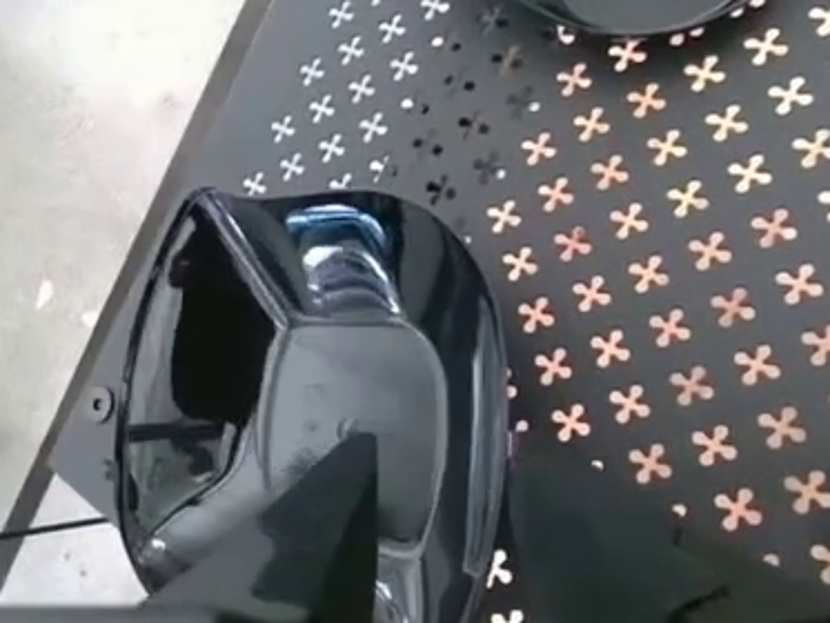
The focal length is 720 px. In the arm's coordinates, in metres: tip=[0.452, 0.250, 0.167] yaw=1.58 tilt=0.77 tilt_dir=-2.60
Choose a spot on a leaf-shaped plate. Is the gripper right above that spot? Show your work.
Leaf-shaped plate: at (312, 417)
Spot straight below the gripper: (450, 472)
Error right in the picture ≈ -0.019 m
Error up in the picture ≈ 0.008 m
Picture right, in the arm's axes = (cos(yaw), sin(yaw)) = (cos(1.58), sin(1.58)) = (-0.009, 1.000)
Picture up, in the arm's axes = (-sin(yaw), cos(yaw)) = (-1.000, -0.009)
Move = error right × picture right + error up × picture up = -0.019 × (-0.009, 1.000) + 0.008 × (-1.000, -0.009) = (-0.008, -0.019) m
Goal = tip + move = (0.452, 0.250) + (-0.008, -0.019) = (0.444, 0.231) m
Distance to move = √((-0.008)² + (-0.019)²) = 0.021 m
Lined up (within 0.02 m)? 0.021 ≥ 0.02, so no
